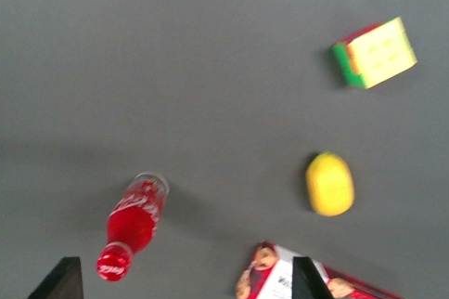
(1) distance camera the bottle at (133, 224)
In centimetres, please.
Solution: about 36.4 centimeters
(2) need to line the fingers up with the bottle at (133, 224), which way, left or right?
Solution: left
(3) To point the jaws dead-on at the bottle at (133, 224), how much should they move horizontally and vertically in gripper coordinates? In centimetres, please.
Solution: left 6.5 centimeters; down 5.8 centimeters
